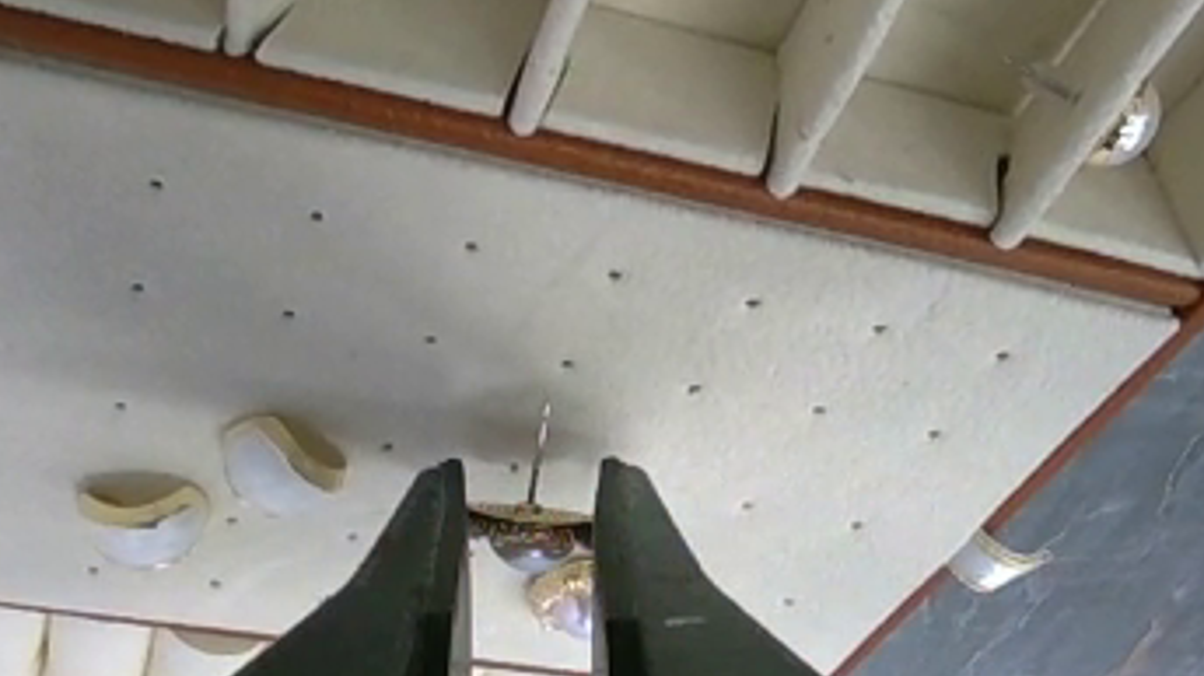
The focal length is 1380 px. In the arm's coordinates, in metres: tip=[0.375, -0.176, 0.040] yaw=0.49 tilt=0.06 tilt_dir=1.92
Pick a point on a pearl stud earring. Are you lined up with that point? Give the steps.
Pearl stud earring: at (533, 544)
Going straight down, the gripper lands at: (536, 451)
Gap right in the image ≈ -0.001 m
Gap up in the image ≈ -0.012 m
Image right, in the arm's axes = (cos(yaw), sin(yaw)) = (cos(0.49), sin(0.49)) = (0.882, 0.471)
Image up, in the arm's axes = (-sin(yaw), cos(yaw)) = (-0.471, 0.882)
Move = gap right × image right + gap up × image up = -0.001 × (0.882, 0.471) + (-0.012) × (-0.471, 0.882) = (0.005, -0.011) m
Target = tip + move = (0.375, -0.176) + (0.005, -0.011) = (0.380, -0.187) m
Distance to move = √(0.005² + (-0.011)²) = 0.012 m
Lined up (within 0.02 m)? 0.012 < 0.02, so yes
